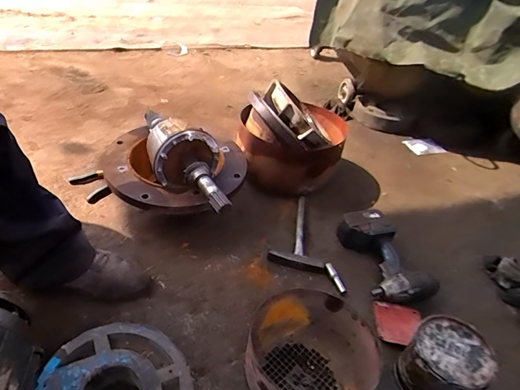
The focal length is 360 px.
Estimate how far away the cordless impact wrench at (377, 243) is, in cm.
84.8
